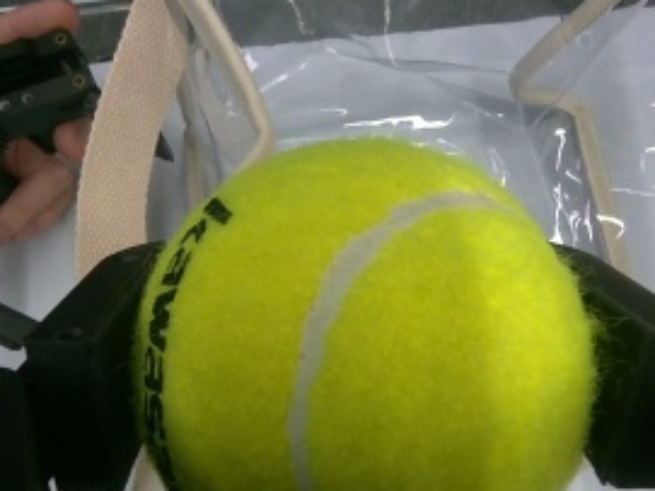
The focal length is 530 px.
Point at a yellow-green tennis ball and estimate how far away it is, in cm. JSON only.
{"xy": [366, 376], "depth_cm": 6.0}
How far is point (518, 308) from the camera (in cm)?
6.6
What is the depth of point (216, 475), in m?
0.07
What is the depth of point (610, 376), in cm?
8.0
